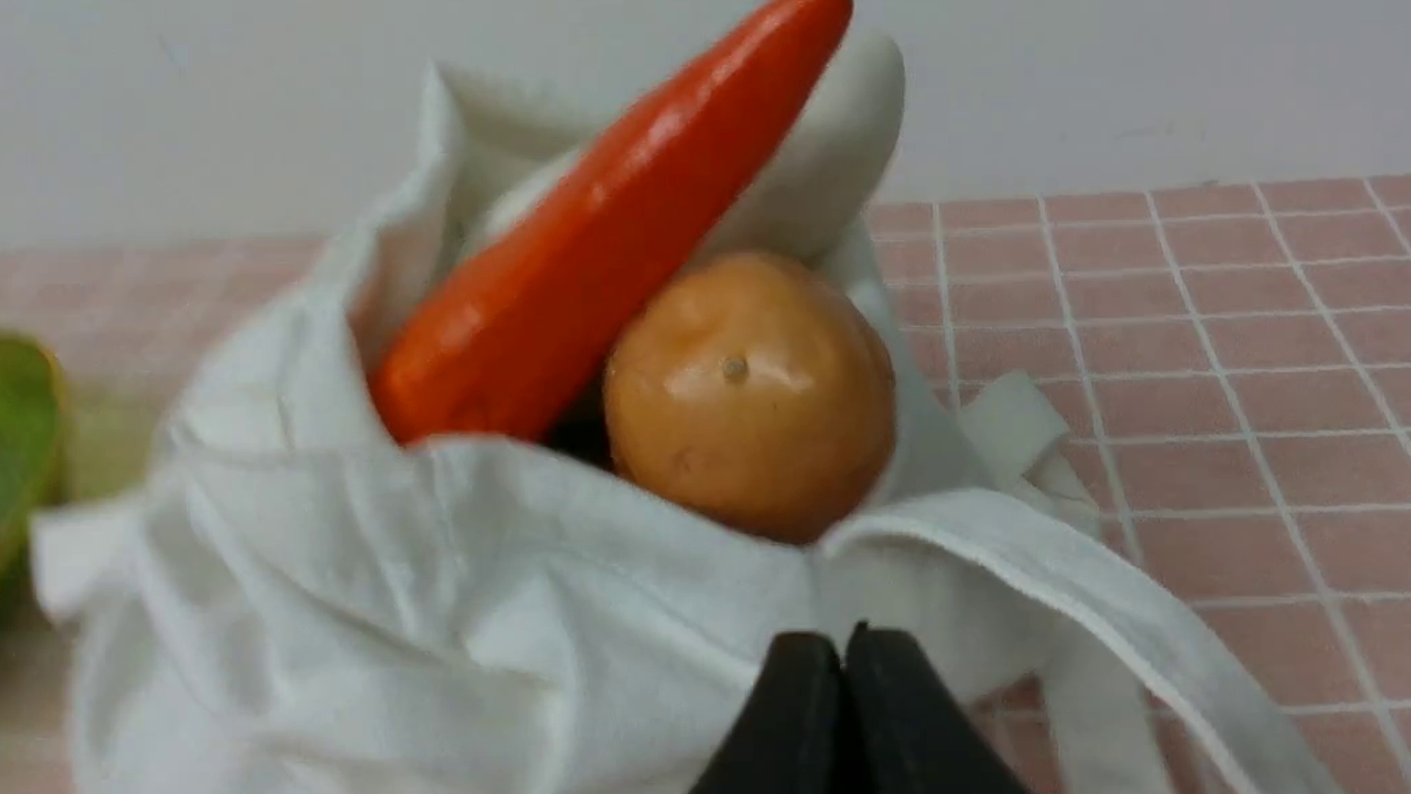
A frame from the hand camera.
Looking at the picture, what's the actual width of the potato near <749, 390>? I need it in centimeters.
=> about 6.3 centimeters
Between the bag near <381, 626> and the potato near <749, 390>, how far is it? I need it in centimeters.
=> about 8.5 centimeters
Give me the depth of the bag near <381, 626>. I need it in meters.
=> about 0.241 meters
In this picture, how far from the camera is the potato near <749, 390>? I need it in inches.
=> about 9.7 inches
